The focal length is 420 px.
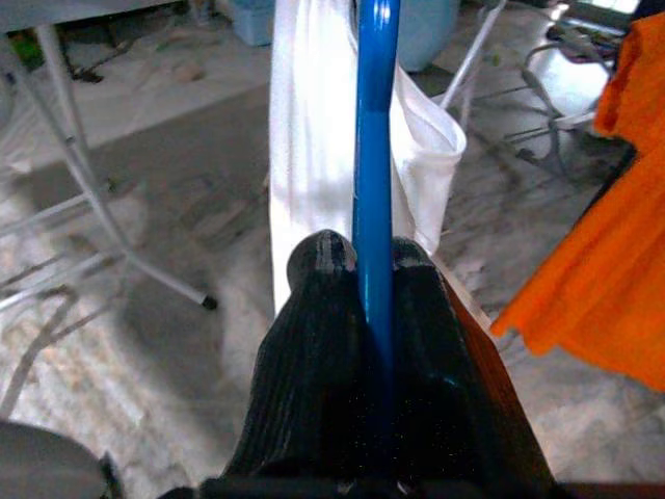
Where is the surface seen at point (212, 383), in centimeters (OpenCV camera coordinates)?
(-24.5, 28.4, 84.9)

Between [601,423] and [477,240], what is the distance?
0.513m

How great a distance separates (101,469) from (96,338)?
20.46 inches

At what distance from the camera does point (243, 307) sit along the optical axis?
966mm

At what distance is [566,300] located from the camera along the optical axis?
2.153ft

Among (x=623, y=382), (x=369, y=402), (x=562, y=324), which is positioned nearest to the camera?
(x=369, y=402)

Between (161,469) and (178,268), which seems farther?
(178,268)

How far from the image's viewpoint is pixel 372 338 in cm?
6.7

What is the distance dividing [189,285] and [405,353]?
1001 mm

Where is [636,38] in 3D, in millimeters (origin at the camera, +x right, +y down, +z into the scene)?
(310, -209, 421)

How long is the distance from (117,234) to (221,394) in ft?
1.375

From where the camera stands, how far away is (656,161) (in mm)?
502

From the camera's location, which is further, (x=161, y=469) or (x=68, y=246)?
(x=68, y=246)

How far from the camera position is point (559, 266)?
641mm

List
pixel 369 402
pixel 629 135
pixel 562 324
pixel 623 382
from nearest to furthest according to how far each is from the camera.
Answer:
pixel 369 402 → pixel 629 135 → pixel 562 324 → pixel 623 382

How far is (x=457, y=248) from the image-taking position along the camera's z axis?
113.0 cm

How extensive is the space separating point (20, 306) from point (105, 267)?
0.629 ft

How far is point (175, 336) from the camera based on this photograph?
91.0cm

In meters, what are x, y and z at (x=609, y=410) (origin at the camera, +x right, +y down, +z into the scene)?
(0.572, 0.341, 0.849)

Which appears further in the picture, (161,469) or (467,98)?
(467,98)

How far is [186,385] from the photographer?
2.768 feet

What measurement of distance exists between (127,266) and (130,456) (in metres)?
0.452

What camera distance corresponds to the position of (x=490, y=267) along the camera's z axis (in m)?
1.088
